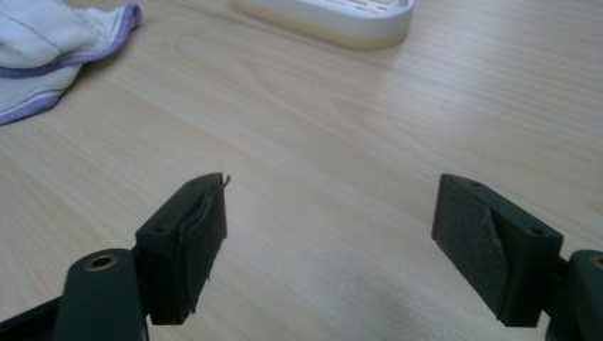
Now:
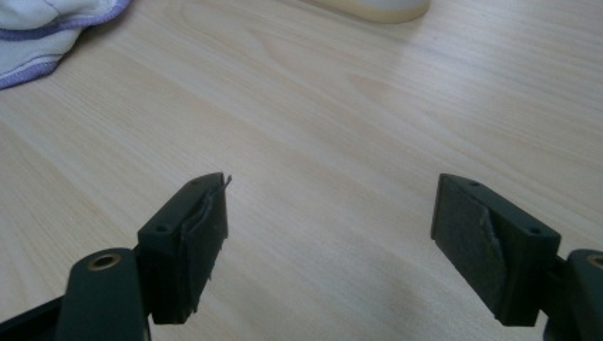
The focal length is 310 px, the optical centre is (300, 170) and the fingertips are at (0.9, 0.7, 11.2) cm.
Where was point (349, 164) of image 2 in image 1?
[336, 184]
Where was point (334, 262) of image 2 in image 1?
[325, 278]
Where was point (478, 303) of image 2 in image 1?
[463, 311]
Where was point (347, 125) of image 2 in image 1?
[334, 148]
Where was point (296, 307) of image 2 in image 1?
[290, 323]
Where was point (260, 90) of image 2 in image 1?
[252, 117]
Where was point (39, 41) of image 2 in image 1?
[42, 78]
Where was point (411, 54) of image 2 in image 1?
[392, 78]
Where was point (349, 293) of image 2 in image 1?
[339, 307]
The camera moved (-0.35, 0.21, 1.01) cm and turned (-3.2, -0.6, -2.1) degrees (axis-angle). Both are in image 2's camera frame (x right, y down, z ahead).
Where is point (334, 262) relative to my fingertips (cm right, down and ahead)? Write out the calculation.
Same point in image 1: (325, 278)
Lens distortion: small
With the camera's turn undone = (325, 278) rotated by (3.2, 0.6, 2.1) degrees = (324, 260)
Parallax in x = 324 − 334 = -10 px
Pixels from centre = 324 − 300 = 24 px
Depth = (focal length × move right − pixels from centre × move ahead) / parallax = (310 × (-0.35) − 24 × 1.01) / (-10) = (-108.5 − 24.24) / (-10) = -132.74 / (-10) = 13.3 cm
Right of the camera = (x − centre x) × depth / focal length = (334 − 300) × 13.3 / 310 = 1.5 cm
Down from the camera = (y − centre y) × depth / focal length = (262 − 170) × 13.3 / 310 = 3.9 cm
Offset = (right, down, depth) − fingertips = (1.5, 3.9, 13.3) − (0.9, 0.7, 11.2) = (0.6, 3.2, 2.1) cm
Would the fingertips close on that exact spot? no
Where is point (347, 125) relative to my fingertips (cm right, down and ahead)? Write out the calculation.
Same point in image 1: (334, 148)
Lens distortion: small
With the camera's turn undone = (334, 148) rotated by (3.2, 0.6, 2.1) degrees = (339, 132)
Parallax in x = 339 − 347 = -8 px, too small to triangulate
Depth ≈ 17.1 cm
Right of the camera = (x − centre x) × depth / focal length = (347 − 300) × 17.1 / 310 = 2.6 cm
Down from the camera = (y − centre y) × depth / focal length = (125 − 170) × 17.1 / 310 = -2.5 cm
Offset = (right, down, depth) − fingertips = (2.6, -2.5, 17.1) − (0.9, 0.7, 11.2) = (1.7, -3.2, 5.9) cm
Would the fingertips close on that exact spot? no
